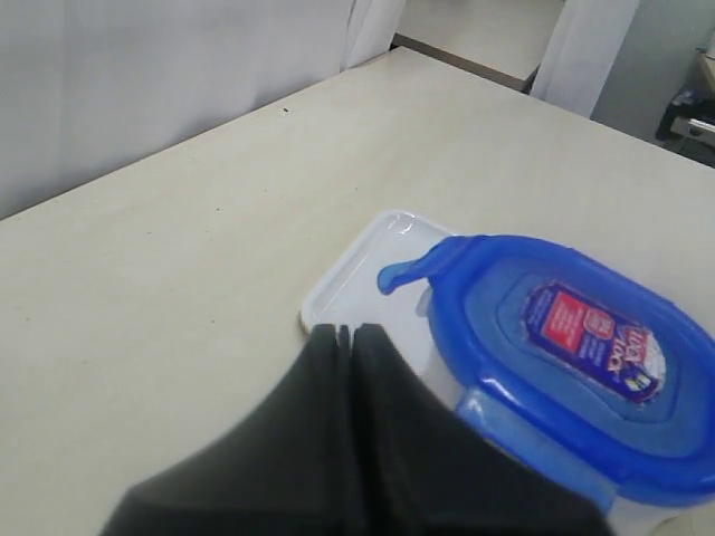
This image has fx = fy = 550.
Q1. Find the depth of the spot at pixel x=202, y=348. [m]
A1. ~0.34 meters

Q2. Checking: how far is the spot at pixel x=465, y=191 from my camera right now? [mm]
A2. ~582 millimeters

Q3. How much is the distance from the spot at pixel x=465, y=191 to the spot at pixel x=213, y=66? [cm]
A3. ~28 centimeters

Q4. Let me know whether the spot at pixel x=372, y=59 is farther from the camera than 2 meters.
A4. No

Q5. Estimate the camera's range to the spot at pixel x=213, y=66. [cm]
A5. ~54 centimeters

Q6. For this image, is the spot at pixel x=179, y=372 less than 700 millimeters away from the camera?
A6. Yes

